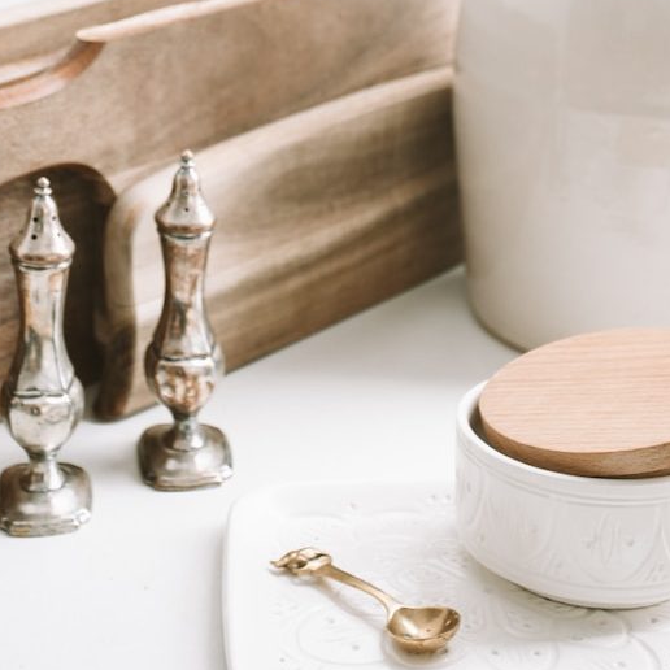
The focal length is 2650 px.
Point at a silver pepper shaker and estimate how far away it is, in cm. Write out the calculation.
Location: (42, 386)
Edges: (42, 534), (44, 178)
Size in the image = √((44 - 42)² + (534 - 178)²) = 356 px
True size ≈ 13.7 cm
Depth = focal length × true size / size in the image = 2650 × 13.7 / 356 = 102.0 cm
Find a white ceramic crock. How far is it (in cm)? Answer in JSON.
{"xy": [661, 94], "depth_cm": 107.5}
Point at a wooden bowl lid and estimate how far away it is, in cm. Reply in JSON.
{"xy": [622, 403], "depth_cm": 97.1}
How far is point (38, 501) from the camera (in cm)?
103.2
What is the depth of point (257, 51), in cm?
116.3
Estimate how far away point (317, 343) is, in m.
1.178
